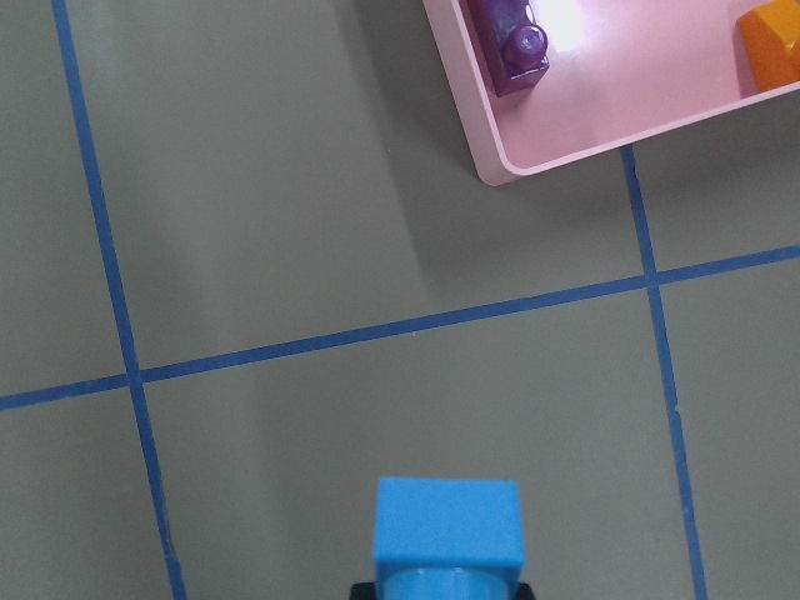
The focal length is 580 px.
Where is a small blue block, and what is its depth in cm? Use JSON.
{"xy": [434, 524], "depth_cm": 14.0}
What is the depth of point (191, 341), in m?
0.43
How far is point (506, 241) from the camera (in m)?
0.45
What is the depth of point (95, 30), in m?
0.42
